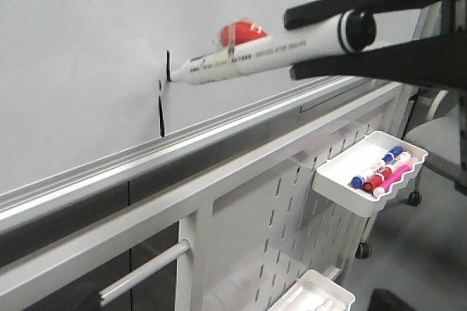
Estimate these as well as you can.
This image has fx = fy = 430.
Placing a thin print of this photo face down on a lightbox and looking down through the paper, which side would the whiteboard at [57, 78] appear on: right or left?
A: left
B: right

B

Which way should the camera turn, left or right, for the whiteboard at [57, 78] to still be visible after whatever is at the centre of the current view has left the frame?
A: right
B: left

B

